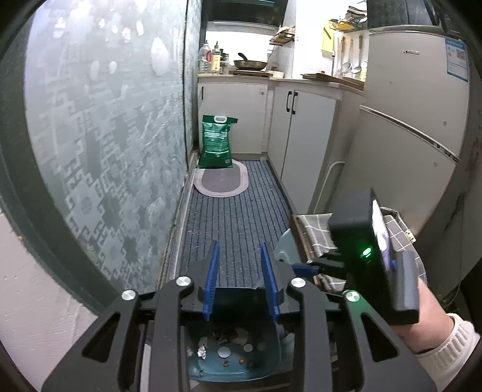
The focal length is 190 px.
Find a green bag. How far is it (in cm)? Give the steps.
Location: (216, 151)
Endpoints: (215, 168), (220, 115)
Span in pixels = √((220 − 215)² + (168 − 115)²) = 53 px
Physical span ≈ 42.2 cm
Depth = focal length × physical span / span in pixels = 190 × 42.2 / 53 = 151.3 cm
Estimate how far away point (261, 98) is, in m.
1.288
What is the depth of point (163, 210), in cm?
63.4
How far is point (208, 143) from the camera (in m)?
1.362
